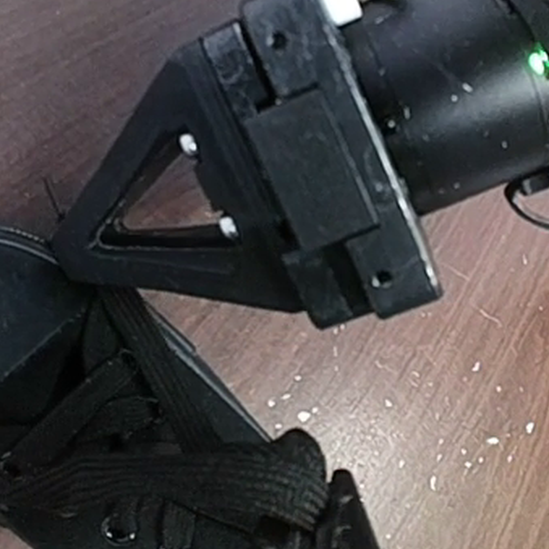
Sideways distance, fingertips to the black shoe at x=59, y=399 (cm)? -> left: 7
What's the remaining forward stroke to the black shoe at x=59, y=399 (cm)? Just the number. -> 4
